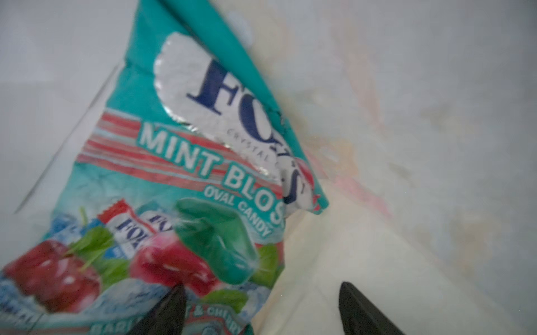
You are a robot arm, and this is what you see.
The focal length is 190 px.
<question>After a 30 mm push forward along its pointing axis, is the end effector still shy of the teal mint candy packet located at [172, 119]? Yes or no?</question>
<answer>No</answer>
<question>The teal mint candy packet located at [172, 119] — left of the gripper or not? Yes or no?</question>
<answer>Yes</answer>
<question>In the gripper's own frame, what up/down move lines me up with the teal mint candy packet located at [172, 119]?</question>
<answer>74 mm up</answer>
